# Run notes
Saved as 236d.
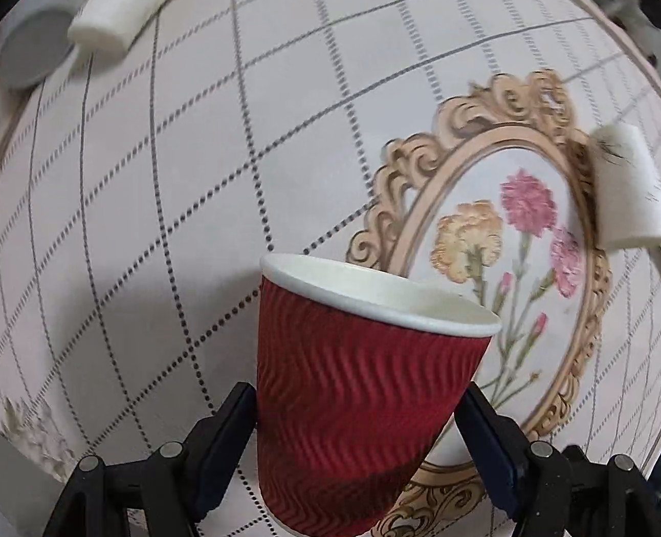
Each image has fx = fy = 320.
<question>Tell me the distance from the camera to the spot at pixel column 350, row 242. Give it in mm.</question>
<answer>167</answer>
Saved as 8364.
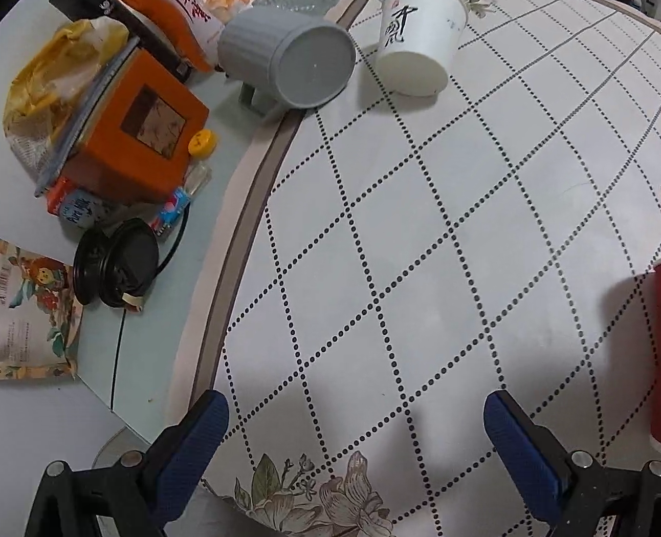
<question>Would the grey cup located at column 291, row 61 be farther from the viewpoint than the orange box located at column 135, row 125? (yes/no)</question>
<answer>no</answer>
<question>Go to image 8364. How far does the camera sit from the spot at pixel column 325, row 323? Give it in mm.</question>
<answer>193</answer>
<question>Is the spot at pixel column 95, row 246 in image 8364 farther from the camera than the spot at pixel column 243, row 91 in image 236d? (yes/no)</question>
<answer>yes</answer>
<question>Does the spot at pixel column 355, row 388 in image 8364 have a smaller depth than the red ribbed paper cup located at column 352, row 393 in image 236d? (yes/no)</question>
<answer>no</answer>
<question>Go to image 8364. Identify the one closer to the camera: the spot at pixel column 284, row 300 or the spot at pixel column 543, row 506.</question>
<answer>spot at pixel column 543, row 506</answer>
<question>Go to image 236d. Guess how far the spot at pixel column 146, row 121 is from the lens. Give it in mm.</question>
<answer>154</answer>
